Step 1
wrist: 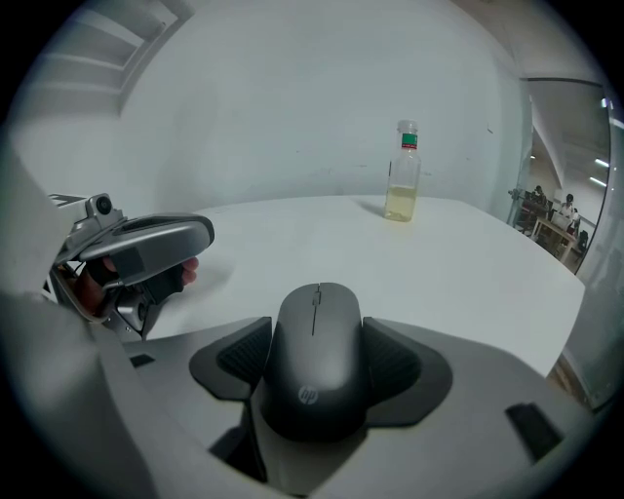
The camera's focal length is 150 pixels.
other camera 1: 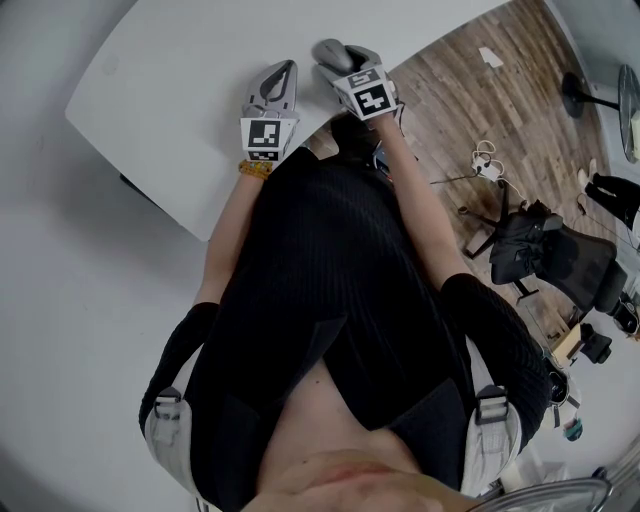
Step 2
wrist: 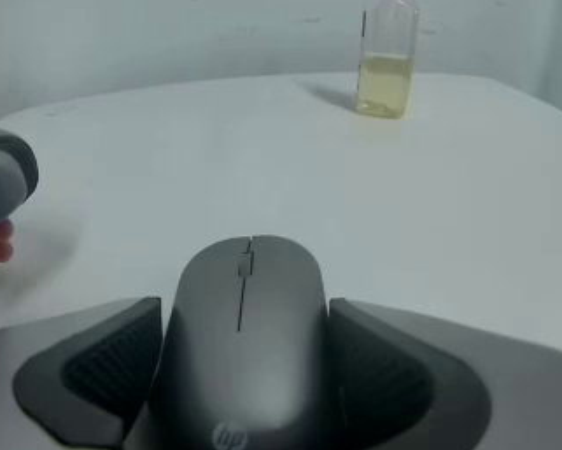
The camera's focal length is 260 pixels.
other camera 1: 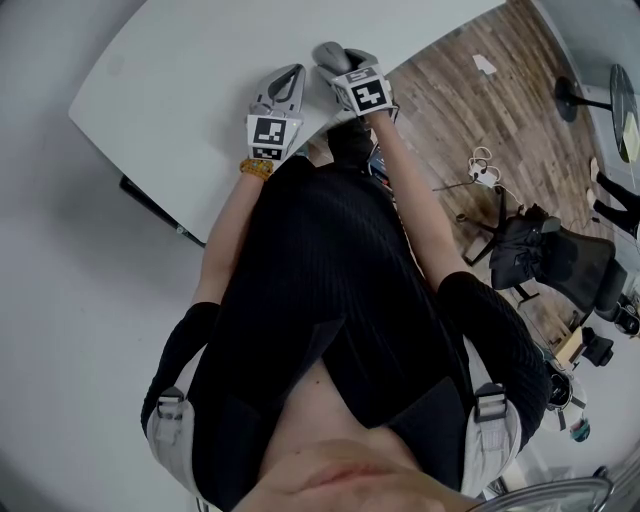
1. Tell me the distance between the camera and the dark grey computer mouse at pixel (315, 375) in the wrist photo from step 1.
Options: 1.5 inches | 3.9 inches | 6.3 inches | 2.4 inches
2.4 inches
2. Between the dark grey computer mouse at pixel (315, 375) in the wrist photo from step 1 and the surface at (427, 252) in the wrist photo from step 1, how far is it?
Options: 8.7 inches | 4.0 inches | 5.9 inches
8.7 inches
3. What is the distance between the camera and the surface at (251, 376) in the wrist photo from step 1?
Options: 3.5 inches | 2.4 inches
2.4 inches
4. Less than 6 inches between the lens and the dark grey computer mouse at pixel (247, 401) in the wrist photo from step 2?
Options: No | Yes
Yes
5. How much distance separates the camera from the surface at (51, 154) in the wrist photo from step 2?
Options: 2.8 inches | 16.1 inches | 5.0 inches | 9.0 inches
9.0 inches
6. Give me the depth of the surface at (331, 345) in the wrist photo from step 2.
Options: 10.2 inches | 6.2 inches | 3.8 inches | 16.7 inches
3.8 inches
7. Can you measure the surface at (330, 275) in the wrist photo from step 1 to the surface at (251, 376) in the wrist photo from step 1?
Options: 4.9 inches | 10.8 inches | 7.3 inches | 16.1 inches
4.9 inches
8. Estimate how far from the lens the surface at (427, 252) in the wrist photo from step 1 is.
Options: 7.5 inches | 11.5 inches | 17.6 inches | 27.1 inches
7.5 inches
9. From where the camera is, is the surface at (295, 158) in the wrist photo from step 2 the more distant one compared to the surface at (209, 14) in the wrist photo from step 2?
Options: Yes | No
No
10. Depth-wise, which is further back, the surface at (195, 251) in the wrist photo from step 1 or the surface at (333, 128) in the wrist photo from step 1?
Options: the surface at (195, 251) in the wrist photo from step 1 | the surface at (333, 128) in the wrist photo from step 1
the surface at (333, 128) in the wrist photo from step 1
